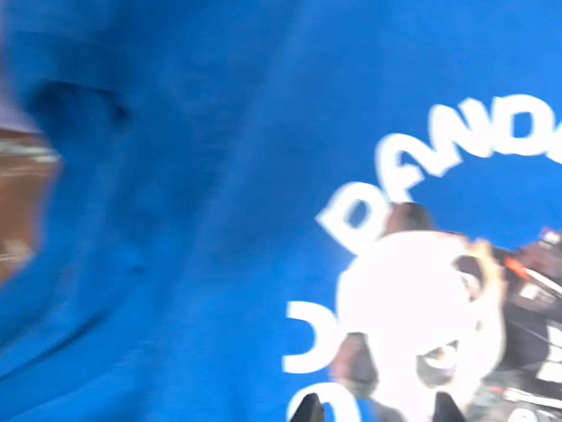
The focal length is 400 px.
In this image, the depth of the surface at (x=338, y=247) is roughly 0.175 meters.
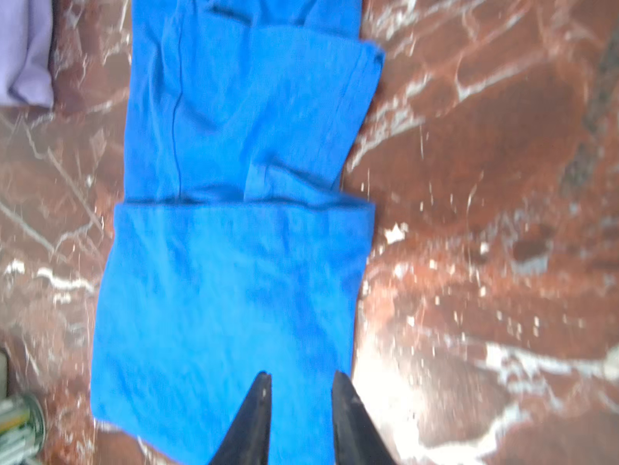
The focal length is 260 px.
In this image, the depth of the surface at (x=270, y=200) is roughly 0.194 meters.
